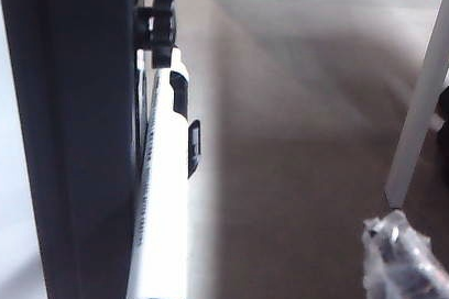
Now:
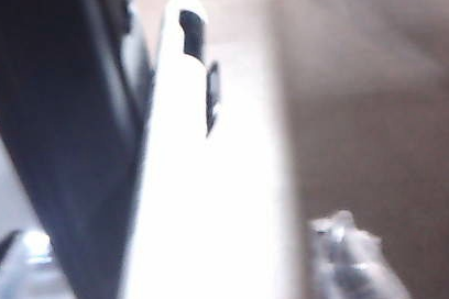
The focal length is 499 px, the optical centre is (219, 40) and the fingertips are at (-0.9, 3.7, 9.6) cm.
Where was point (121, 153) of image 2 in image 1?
[127, 183]
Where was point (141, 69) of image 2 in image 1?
[144, 122]
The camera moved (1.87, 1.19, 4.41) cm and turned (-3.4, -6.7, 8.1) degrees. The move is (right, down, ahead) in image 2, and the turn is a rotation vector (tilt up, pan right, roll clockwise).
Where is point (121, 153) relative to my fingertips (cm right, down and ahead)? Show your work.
Match in image 1: (127, 183)
Lens distortion: small
Without the rotation = (127, 183) rotated by (3.4, 6.7, -8.1) degrees = (205, 157)
Disparity in x = 205 - 121 = 84 px
Pixels from centre = 205 - 219 = -14 px
Depth = (focal length * move right - pixels from centre * move ahead) / disparity = (499 * 1.87 - (-14) * 4.41) / 84 = (933.13 - (-61.74)) / 84 = 994.87 / 84 = 11.8 cm
Right of the camera = (x - centre x) * depth / focal length = (121 - 219) * 11.8 / 499 = -2.3 cm
Down from the camera = (y - centre y) * depth / focal length = (153 - 40) * 11.8 / 499 = 2.7 cm
Offset = (right, down, depth) - fingertips = (-2.3, 2.7, 11.8) - (-0.9, 3.7, 9.6) = (-1.4, -1.0, 2.2) cm
Between the fingers? no
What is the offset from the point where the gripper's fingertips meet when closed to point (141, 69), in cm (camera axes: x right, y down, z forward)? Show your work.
Match in image 1: (144, 122)
Lens distortion: small
Without the rotation = (144, 122) rotated by (3.4, 6.7, -8.1) degrees = (213, 97)
Disparity in x = 213 - 141 = 72 px
Pixels from centre = 213 - 219 = -6 px
Depth = (focal length * move right - pixels from centre * move ahead) / disparity = (499 * 1.87 - (-6) * 4.41) / 72 = (933.13 - (-26.46)) / 72 = 959.59 / 72 = 13.3 cm
Right of the camera = (x - centre x) * depth / focal length = (141 - 219) * 13.3 / 499 = -2.1 cm
Down from the camera = (y - centre y) * depth / focal length = (69 - 40) * 13.3 / 499 = 0.8 cm
Offset = (right, down, depth) - fingertips = (-2.1, 0.8, 13.3) - (-0.9, 3.7, 9.6) = (-1.2, -2.9, 3.7) cm
Between the fingers? no
